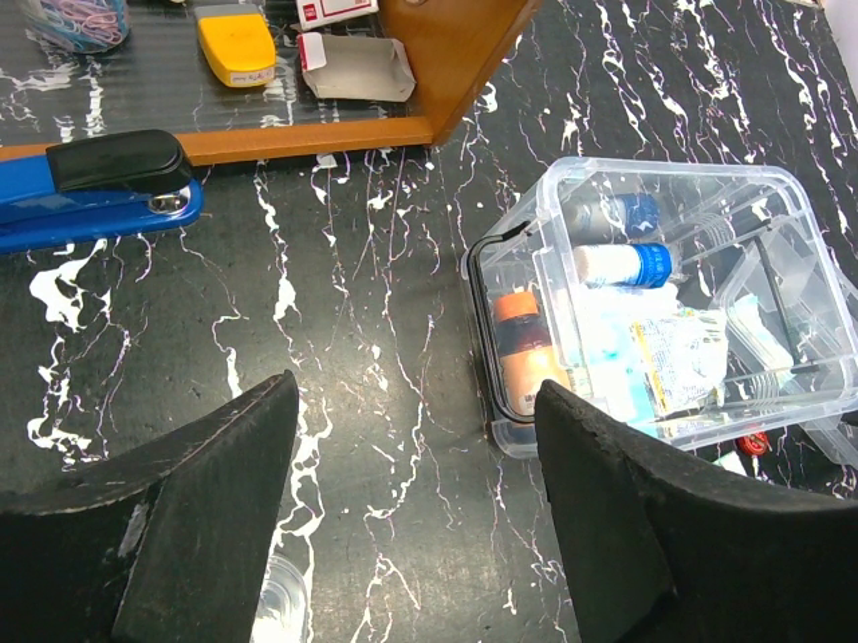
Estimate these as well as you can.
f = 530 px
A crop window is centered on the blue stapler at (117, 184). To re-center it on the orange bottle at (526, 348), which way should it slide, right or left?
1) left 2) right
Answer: 2
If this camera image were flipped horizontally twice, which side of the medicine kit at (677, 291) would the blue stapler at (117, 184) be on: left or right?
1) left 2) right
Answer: 1
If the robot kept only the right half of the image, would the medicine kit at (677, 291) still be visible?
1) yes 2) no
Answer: 1
